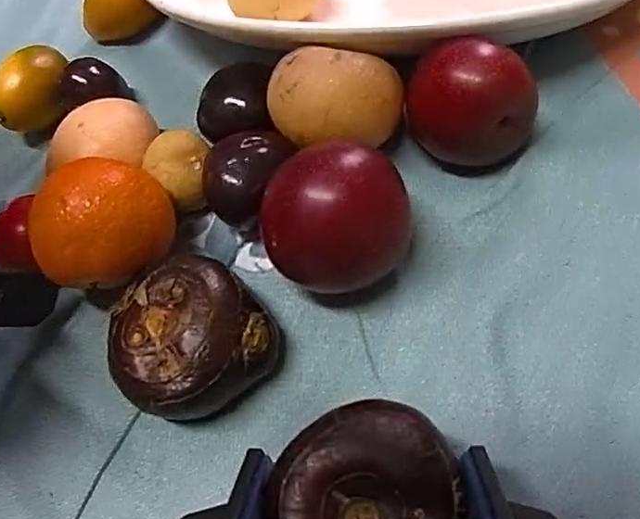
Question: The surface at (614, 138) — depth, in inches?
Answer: 6.6

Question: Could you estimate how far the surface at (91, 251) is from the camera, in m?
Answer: 0.147

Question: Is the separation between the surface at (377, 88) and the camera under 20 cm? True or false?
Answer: true

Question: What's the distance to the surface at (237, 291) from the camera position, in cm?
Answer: 14.6

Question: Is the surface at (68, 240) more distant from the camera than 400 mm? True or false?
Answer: false

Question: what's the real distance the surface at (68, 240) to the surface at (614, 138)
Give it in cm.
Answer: 17.0

